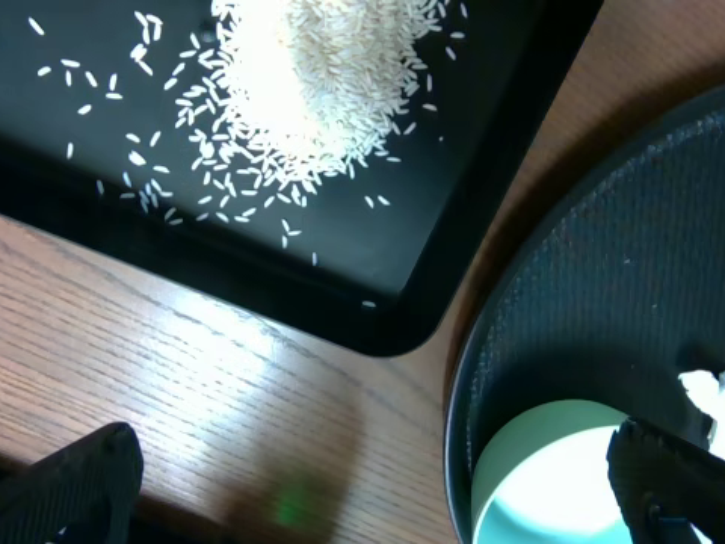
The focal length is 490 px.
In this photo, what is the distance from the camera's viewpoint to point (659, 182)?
23.1cm

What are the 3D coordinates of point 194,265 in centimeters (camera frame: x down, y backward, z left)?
(-0.3, -21.3, 7.2)

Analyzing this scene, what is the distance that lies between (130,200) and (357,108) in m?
0.109

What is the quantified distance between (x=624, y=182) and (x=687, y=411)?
138mm

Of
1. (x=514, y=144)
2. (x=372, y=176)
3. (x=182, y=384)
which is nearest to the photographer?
(x=514, y=144)

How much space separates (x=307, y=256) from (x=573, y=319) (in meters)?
0.138

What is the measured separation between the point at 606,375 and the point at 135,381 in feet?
0.803

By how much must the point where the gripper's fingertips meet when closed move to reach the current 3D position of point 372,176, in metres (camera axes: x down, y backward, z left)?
(-0.078, -0.129, -0.003)

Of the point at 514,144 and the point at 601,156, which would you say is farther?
the point at 601,156

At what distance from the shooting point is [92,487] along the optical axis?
81 mm

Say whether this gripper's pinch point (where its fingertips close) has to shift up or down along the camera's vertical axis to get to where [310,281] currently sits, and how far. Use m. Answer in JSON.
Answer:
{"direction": "up", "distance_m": 0.029}

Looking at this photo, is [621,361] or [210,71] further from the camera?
[621,361]

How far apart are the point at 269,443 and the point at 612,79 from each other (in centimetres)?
24.7

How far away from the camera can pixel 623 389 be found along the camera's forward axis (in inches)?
10.22

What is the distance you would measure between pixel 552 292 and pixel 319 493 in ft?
0.546

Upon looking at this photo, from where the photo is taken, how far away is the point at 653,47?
21.8 cm

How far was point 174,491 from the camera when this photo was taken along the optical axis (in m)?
0.267

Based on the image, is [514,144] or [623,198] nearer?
[514,144]

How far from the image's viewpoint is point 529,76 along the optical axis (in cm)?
20.9

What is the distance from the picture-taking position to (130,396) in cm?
25.2

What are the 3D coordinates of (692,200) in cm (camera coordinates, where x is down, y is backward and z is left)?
(-3.5, -23.4, -16.2)

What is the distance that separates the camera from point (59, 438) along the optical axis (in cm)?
25.6

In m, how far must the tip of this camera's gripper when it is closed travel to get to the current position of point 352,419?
0.172

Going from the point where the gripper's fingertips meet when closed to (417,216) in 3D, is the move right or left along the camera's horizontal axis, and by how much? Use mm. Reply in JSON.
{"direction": "right", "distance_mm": 24}

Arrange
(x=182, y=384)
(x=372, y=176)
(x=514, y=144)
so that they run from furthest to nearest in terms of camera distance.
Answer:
(x=182, y=384)
(x=372, y=176)
(x=514, y=144)

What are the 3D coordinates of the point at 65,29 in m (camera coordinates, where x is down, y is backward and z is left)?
(-0.099, -0.202, 0.121)

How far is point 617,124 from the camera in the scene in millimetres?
226
